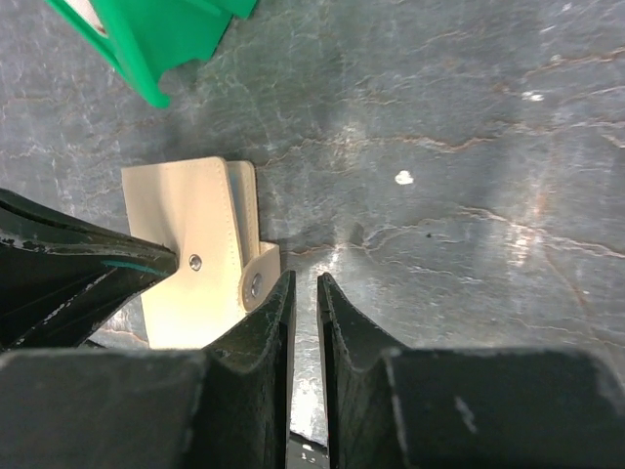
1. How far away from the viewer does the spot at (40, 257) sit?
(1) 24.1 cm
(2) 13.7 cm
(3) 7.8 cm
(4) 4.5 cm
(2) 13.7 cm
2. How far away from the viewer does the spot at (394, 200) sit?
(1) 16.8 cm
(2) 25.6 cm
(1) 16.8 cm
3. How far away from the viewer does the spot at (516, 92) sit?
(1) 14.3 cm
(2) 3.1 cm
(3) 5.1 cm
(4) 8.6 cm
(1) 14.3 cm
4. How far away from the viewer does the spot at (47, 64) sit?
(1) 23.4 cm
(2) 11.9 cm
(1) 23.4 cm
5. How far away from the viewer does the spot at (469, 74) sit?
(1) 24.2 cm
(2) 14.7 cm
(2) 14.7 cm
